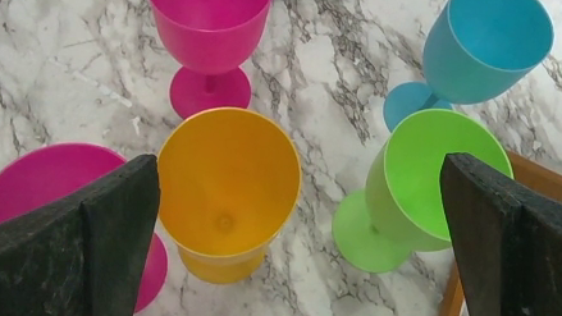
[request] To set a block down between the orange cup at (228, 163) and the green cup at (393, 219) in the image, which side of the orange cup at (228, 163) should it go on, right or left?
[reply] Right
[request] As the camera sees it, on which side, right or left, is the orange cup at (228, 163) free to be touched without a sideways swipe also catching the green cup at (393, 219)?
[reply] Left
